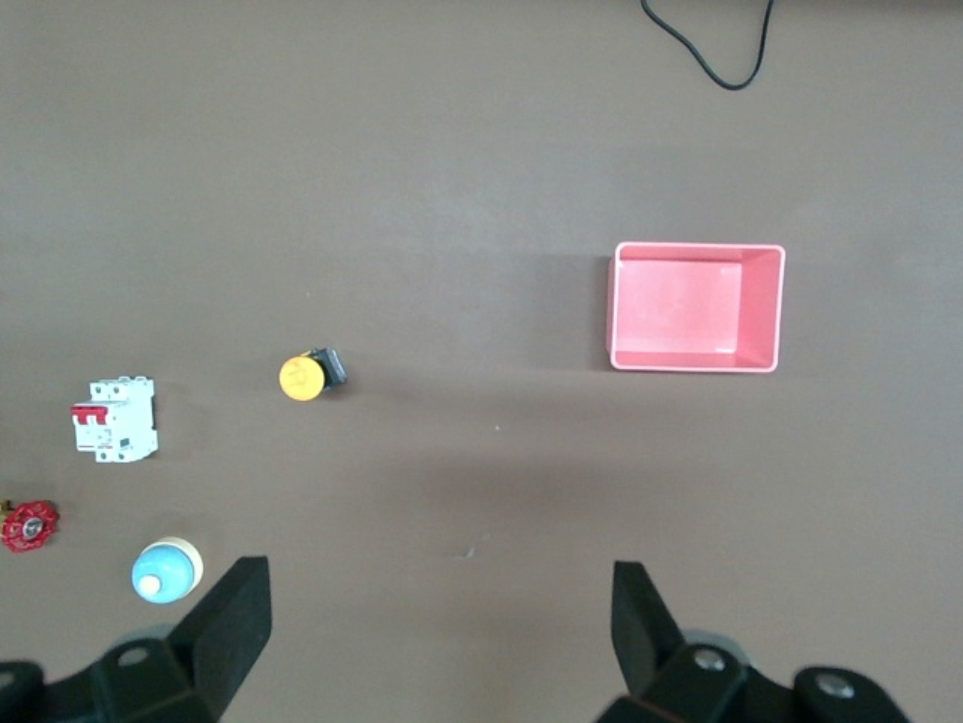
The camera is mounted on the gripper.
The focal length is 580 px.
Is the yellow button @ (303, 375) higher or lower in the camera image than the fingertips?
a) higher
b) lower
a)
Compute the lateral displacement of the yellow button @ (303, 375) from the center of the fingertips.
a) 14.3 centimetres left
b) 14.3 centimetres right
a)
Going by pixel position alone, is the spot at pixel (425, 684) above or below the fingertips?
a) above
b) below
b)
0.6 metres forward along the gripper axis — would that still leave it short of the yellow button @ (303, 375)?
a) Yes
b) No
b)
